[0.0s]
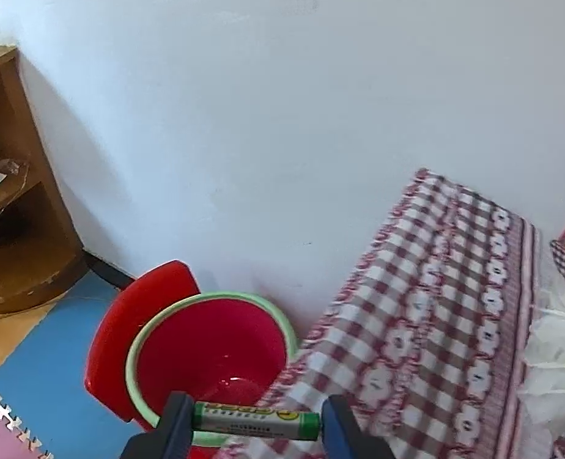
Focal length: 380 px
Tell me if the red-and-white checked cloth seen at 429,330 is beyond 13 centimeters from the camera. yes
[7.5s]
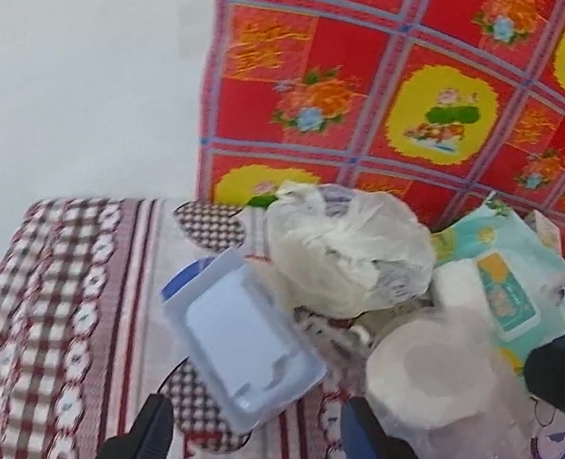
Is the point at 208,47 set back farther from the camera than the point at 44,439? yes
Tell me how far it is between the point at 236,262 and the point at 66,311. 15.3 centimeters
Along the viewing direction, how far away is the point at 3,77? 25.7 centimeters
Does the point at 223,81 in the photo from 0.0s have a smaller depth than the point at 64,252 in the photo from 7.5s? no
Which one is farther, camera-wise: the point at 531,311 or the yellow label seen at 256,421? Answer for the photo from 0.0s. the point at 531,311
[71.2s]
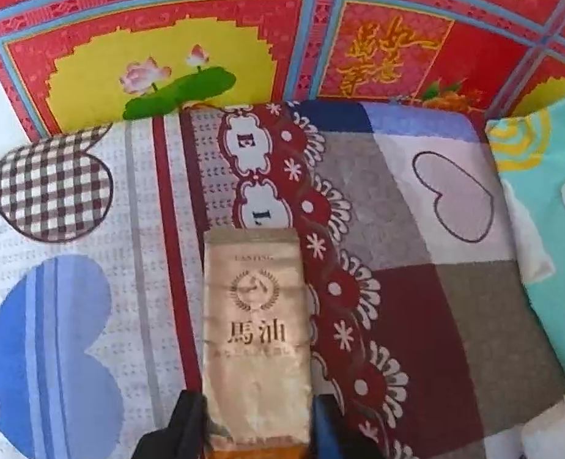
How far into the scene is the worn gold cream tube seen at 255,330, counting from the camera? 12.7 centimeters
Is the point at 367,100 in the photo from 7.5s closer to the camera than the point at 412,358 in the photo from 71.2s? no
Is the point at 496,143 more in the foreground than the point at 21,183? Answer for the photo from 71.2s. no
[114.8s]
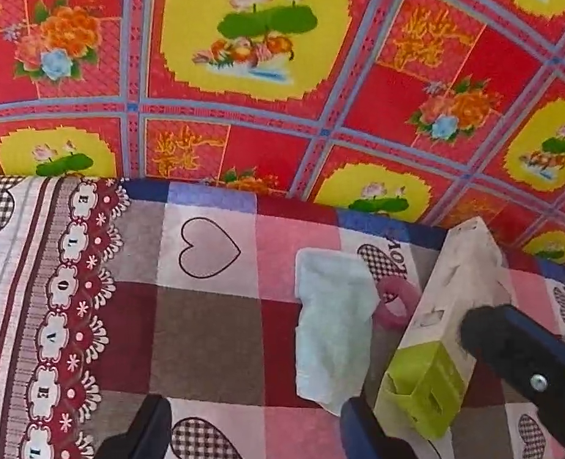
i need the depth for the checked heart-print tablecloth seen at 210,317 25.0 centimeters
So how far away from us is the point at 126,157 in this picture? 29.6 centimeters
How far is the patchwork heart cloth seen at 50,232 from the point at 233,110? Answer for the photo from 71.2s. 10.5 centimeters
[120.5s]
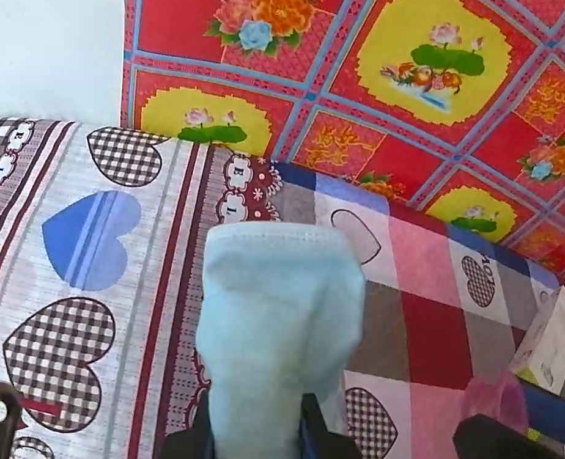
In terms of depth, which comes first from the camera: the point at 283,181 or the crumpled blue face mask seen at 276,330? the crumpled blue face mask seen at 276,330
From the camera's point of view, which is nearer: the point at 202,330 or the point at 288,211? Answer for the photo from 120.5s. the point at 202,330
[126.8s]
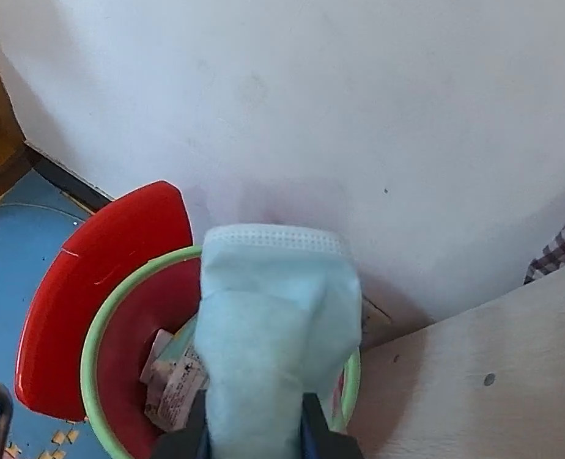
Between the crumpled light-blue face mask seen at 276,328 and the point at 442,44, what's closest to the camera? the crumpled light-blue face mask seen at 276,328
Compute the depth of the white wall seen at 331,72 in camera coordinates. 30.5 centimeters
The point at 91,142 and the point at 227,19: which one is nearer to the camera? the point at 227,19
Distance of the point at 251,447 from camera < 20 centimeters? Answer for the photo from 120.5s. yes
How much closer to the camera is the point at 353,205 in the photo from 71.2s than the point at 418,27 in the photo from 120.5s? 6.2 centimeters
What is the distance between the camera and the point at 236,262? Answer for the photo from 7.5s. 26.9 centimeters
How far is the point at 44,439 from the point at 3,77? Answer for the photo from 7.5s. 31.7 centimeters
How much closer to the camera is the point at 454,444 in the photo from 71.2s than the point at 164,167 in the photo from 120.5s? 17.4 centimeters
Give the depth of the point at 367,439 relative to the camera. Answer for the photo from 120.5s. 21.3 centimeters
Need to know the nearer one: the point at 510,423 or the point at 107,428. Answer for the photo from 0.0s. the point at 510,423
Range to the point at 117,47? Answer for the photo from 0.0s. 49.9 centimeters
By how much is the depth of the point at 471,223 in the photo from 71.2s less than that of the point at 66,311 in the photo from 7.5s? 9.5 centimeters
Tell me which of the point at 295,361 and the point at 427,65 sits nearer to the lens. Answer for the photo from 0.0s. the point at 295,361
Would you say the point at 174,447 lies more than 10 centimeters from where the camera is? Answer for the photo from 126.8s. no
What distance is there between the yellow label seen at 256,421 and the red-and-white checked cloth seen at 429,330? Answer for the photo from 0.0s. 18.9 centimeters
